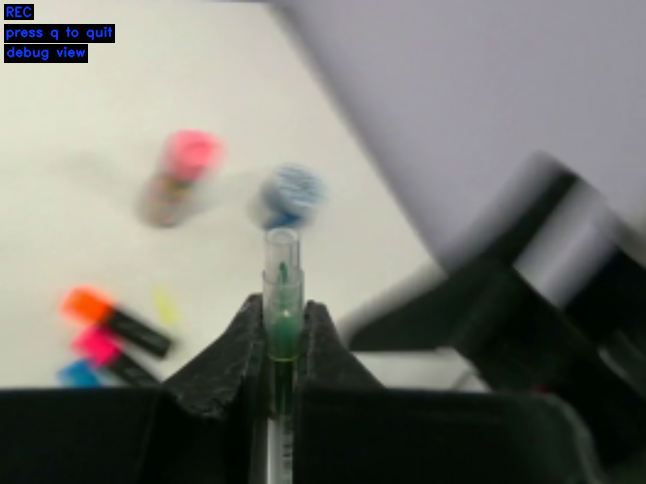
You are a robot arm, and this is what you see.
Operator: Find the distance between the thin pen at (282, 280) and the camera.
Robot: ~108 millimeters
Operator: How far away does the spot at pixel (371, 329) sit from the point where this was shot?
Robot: ~201 millimeters
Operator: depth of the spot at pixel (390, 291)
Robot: ~685 millimeters
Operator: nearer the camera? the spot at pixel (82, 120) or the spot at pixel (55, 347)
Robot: the spot at pixel (55, 347)
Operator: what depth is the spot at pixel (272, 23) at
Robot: ~821 millimeters
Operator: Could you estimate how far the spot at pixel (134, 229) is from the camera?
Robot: ~504 millimeters
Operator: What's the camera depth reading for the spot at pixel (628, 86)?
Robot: ~579 millimeters
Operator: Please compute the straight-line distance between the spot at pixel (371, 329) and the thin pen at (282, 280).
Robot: ~102 millimeters
